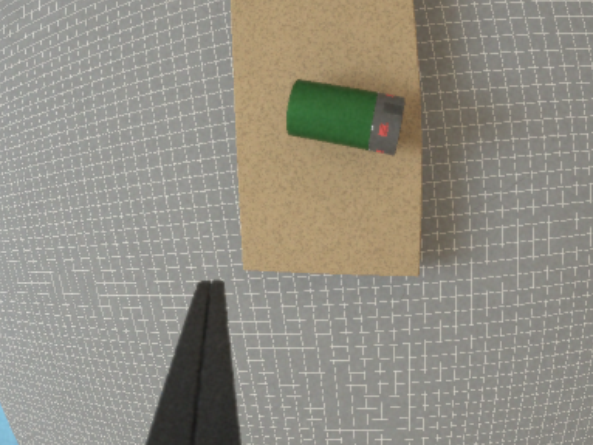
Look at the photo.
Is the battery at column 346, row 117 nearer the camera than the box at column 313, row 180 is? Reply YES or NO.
YES
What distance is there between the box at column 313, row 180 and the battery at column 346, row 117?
~2.2 inches
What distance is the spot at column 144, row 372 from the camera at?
Close to 13.8 inches.
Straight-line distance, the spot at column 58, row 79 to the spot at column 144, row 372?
Around 10.9 inches, point to point.
